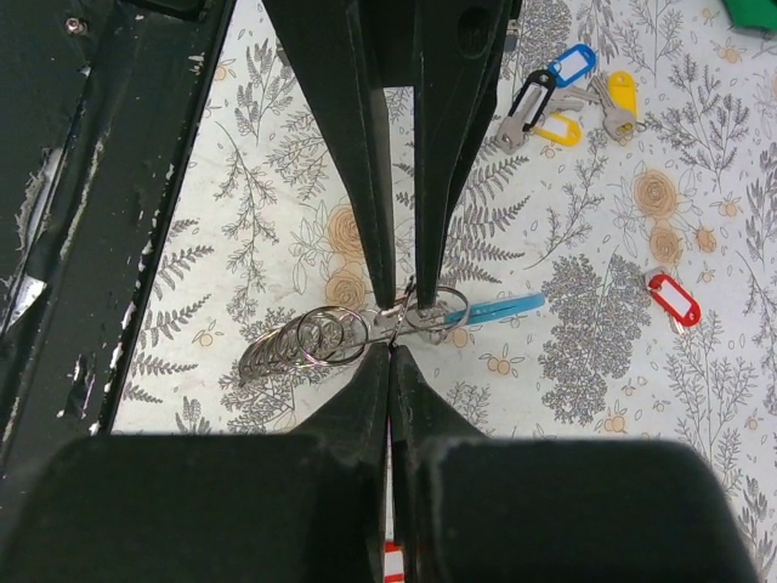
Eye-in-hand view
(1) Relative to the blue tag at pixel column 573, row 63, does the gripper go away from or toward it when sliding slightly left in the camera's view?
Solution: away from
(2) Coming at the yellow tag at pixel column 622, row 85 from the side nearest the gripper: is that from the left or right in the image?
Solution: left
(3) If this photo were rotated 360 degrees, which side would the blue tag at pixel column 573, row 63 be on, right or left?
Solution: right
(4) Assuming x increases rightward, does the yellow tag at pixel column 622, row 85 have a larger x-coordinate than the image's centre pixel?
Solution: yes
